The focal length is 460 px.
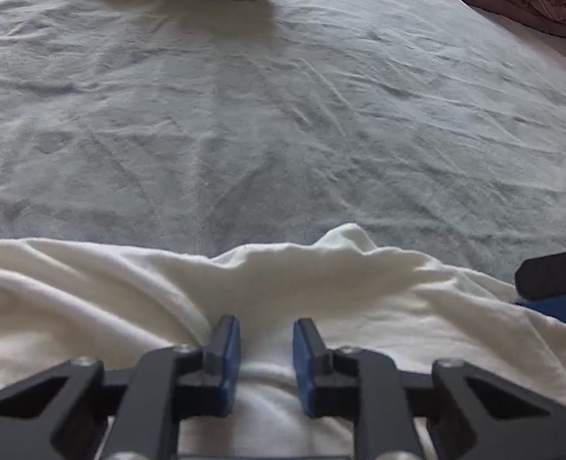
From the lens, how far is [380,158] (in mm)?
278

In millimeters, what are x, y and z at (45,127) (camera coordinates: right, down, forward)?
(-124, -53, 217)

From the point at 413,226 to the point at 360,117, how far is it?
0.342ft

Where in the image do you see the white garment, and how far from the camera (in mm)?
(81, 311), 138 mm

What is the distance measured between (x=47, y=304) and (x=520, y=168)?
0.333 m

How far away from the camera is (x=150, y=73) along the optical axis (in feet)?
0.928

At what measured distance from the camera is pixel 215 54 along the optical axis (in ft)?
1.071

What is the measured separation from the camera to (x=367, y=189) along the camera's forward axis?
25.1 cm

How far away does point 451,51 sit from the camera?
1.677 ft

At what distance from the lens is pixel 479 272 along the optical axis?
204 millimetres

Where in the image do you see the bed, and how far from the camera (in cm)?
(205, 82), 29.0 cm

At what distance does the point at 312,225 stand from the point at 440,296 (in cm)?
6.8

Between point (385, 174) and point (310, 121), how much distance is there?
60 millimetres

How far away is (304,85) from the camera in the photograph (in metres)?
0.323

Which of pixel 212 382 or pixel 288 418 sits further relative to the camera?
pixel 288 418

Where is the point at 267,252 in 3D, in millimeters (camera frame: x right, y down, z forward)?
(-6, 9, 173)

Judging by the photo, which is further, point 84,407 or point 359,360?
point 359,360

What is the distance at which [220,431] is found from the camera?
130 millimetres
